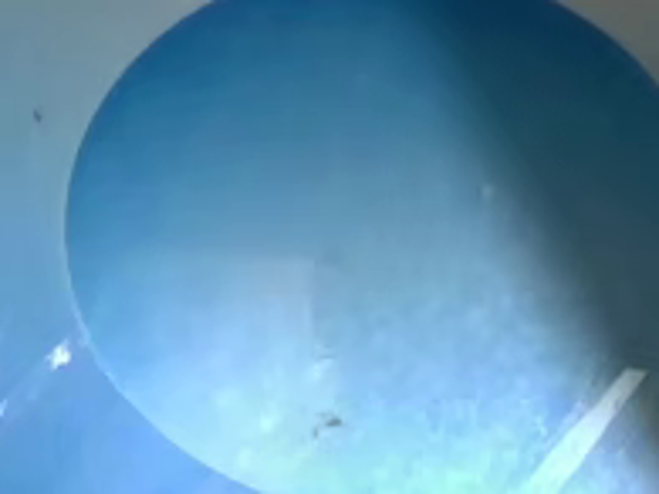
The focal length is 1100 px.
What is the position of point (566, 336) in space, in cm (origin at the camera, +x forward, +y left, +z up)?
(7.6, -1.6, -0.6)

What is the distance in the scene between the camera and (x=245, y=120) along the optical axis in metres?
0.070

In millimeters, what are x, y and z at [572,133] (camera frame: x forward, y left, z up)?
(69, -15, 7)

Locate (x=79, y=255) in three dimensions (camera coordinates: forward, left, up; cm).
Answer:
(7.6, 1.7, 0.0)

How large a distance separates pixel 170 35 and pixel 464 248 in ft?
0.078

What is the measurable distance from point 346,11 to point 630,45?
0.69 inches

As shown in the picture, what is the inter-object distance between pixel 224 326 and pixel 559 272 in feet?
0.076

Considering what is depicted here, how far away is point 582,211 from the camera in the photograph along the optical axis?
2.81 inches

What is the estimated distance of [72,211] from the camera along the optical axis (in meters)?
0.074

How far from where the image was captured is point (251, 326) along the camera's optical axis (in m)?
0.077

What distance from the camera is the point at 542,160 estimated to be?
0.229 ft

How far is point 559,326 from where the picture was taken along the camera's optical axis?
75 millimetres

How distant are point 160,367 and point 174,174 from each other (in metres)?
0.015

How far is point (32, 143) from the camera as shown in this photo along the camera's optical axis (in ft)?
0.236

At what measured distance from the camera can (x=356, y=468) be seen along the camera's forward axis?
0.269ft

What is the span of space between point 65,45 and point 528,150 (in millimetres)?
30

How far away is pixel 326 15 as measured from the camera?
6.6cm

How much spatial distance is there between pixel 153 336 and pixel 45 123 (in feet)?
0.056
